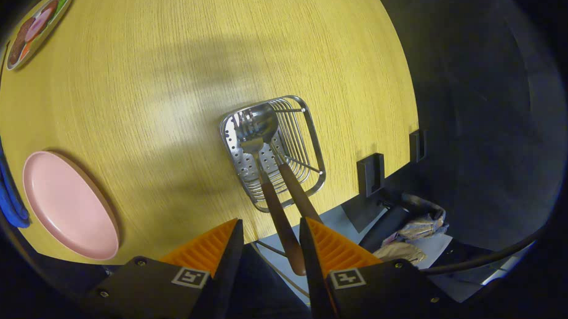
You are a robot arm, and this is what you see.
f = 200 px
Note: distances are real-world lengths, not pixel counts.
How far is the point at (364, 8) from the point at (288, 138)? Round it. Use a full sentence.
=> The point at (364, 8) and the point at (288, 138) are 15 inches apart.
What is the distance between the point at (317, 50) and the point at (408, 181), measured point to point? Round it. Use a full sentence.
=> The 3D distance between the point at (317, 50) and the point at (408, 181) comes to 42 inches.
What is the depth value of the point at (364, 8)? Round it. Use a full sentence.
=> The photo places the point at (364, 8) at a depth of 12 inches.
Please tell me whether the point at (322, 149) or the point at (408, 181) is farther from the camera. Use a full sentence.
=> Of the point at (322, 149) and the point at (408, 181), the more distant from the viewpoint is the point at (408, 181).
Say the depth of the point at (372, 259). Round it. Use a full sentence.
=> The z-distance from the camera to the point at (372, 259) is 3 inches.
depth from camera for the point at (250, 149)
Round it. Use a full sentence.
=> The point at (250, 149) sits 9 inches from the camera.
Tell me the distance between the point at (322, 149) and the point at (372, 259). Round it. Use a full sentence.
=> The point at (322, 149) and the point at (372, 259) sit about 10 inches from each other.
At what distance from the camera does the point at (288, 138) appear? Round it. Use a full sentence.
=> The point at (288, 138) lies at roughly 11 inches from the camera.
